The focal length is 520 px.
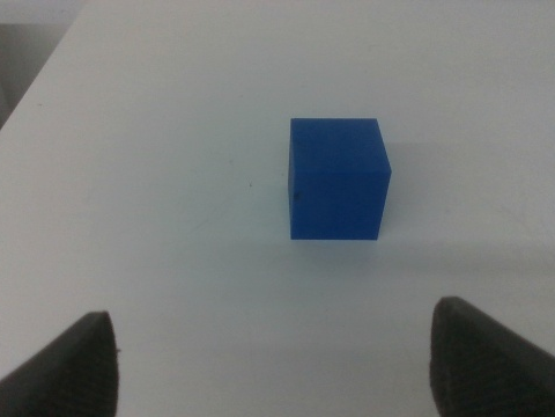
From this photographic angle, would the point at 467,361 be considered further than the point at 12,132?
No

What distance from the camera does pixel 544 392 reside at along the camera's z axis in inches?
3.05

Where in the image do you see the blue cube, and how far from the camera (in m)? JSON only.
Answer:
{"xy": [338, 177], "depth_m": 0.258}

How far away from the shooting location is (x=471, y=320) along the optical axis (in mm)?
102

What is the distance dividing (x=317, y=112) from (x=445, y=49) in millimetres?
157

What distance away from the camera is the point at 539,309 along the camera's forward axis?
254 millimetres

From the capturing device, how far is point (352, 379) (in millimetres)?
228

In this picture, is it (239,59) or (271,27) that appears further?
(271,27)

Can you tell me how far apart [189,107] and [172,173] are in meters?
0.080

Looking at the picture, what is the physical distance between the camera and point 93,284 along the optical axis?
26.7cm

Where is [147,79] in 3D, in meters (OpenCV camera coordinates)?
(-0.106, -0.105, 0.427)

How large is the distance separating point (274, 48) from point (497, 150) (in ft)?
0.712

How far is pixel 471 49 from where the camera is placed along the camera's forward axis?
0.465 meters

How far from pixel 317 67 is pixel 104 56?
187 mm

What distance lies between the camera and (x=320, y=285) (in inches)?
10.53

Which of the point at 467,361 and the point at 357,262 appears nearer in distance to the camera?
the point at 467,361

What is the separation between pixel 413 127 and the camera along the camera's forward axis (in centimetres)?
37.2

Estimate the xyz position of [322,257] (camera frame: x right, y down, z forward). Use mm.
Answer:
(24, 27, 282)
